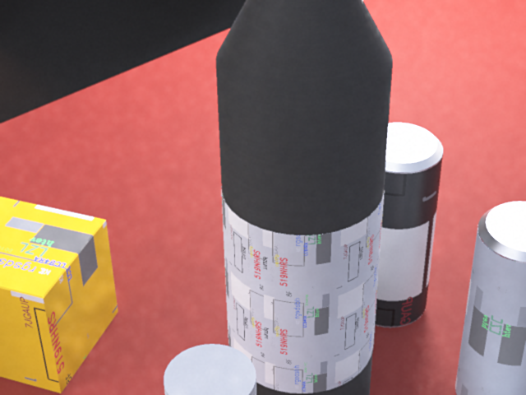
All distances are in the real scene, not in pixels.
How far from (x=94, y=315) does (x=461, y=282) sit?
0.258m

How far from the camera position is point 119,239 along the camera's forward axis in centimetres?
75.7

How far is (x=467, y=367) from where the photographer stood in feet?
1.951

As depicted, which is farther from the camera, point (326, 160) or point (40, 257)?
point (40, 257)

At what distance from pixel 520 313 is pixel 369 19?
0.187 meters

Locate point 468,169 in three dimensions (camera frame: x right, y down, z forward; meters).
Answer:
(0.169, -0.023, 0.827)

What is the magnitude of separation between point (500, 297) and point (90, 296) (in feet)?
0.854

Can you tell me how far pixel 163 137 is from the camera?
0.872 m

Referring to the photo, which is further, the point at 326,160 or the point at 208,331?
the point at 208,331

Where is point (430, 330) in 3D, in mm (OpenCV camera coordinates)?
(112, 89, 673)

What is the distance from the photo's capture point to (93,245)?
0.634 m

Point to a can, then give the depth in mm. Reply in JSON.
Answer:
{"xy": [408, 224], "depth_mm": 619}

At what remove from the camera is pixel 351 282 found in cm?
53.7

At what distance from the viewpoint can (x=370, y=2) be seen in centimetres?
108.7

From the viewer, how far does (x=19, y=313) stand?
0.599 metres

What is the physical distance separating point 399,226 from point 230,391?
1.042 feet

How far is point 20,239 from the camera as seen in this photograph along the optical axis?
0.628 m

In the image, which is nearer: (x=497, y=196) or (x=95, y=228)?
(x=95, y=228)
